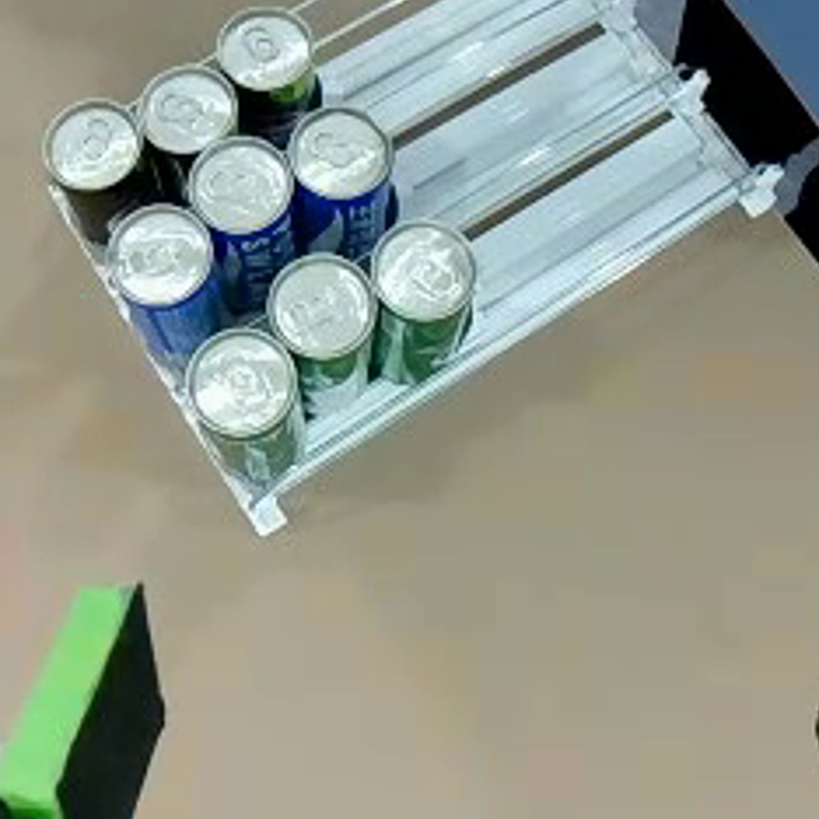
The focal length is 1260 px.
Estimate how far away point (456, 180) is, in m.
0.77
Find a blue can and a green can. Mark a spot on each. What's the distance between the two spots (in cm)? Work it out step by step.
Blue can: at (159, 250), depth ≈ 59.2 cm
Green can: at (421, 267), depth ≈ 60.4 cm
Gap across the image ≈ 12.6 cm
Depth gap = 60.4 - 59.2 = 1.2 cm
Total distance = √(gap across the image² + depth gap²) = √(12.6² + 1.2²) = 12.7 cm
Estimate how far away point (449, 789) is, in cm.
65.4
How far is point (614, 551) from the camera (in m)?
0.71
